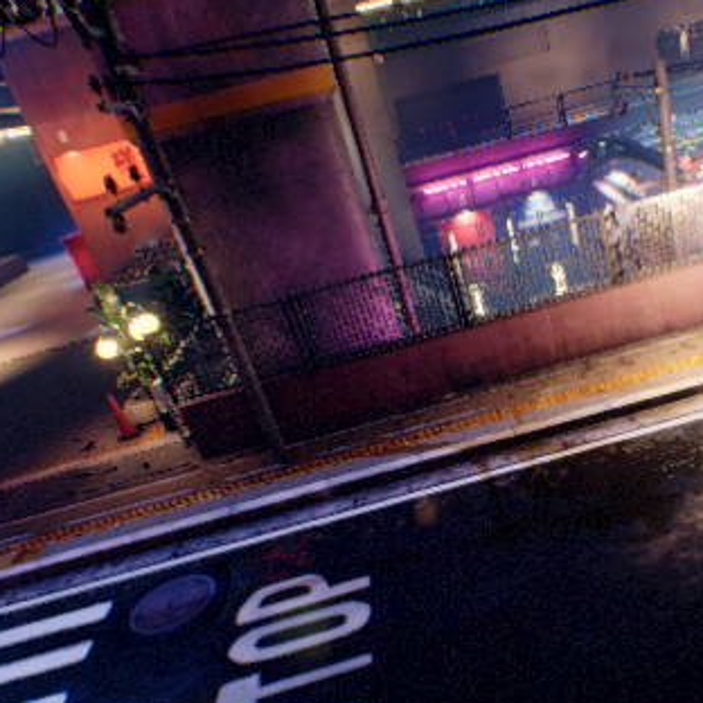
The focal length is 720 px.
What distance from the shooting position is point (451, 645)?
266 inches

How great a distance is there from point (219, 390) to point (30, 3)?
5.62 m

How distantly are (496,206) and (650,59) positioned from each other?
85.1ft

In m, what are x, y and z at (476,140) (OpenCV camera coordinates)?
(8.85, -14.01, 50.37)

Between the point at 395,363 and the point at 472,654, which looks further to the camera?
the point at 395,363

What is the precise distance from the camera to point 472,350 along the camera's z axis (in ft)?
38.0

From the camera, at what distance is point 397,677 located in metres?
6.62

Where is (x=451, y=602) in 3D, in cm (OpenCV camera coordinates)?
(107, 268, 735)

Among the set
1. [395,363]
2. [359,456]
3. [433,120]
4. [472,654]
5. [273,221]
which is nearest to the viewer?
[472,654]

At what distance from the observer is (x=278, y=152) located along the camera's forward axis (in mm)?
12396

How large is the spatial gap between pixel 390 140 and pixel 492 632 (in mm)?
24567

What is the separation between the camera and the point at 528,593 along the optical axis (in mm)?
7051

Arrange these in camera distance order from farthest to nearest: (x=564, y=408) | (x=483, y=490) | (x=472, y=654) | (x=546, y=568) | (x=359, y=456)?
(x=359, y=456)
(x=564, y=408)
(x=483, y=490)
(x=546, y=568)
(x=472, y=654)

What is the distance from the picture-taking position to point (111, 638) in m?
8.87

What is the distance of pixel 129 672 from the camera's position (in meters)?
8.14

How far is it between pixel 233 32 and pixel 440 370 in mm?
5783

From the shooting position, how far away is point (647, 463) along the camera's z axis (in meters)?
8.53

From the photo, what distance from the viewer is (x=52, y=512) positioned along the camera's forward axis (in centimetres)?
1239

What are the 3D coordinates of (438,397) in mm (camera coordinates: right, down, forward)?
(1480, 795, 11836)

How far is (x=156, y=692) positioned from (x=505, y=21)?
51149 mm

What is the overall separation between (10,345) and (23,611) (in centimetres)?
1673

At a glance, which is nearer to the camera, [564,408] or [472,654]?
[472,654]

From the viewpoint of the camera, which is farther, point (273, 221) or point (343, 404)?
point (273, 221)
